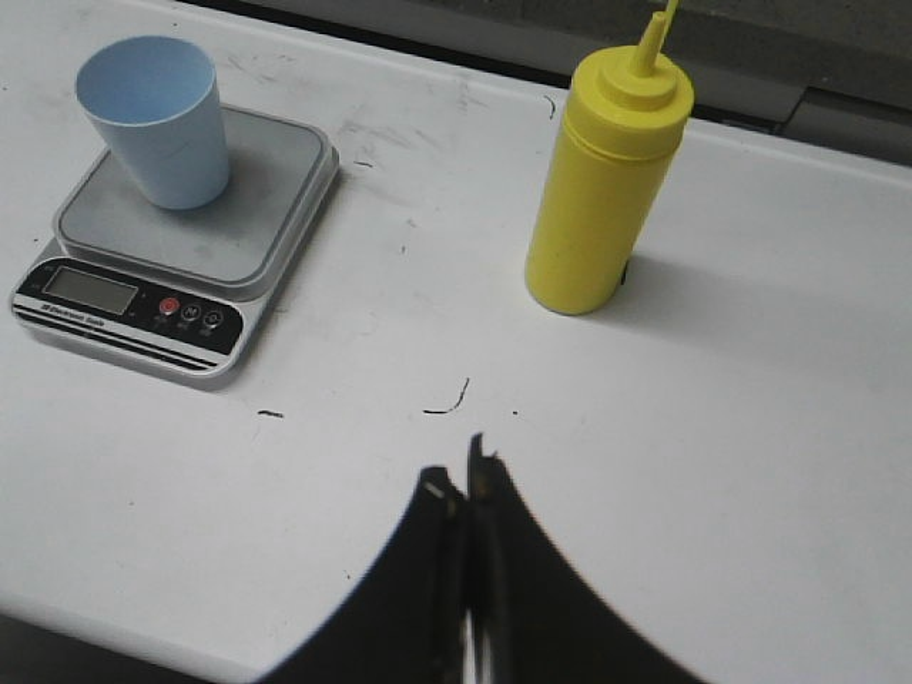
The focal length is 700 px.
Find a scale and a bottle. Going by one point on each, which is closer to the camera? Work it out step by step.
Scale: at (177, 258), depth ~ 43.2 cm
Bottle: at (604, 180), depth ~ 35.3 cm
Depths: 35.3 < 43.2
Closer to the camera: bottle
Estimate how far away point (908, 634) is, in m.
0.376
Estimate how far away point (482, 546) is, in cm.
8.7
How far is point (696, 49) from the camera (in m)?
0.524
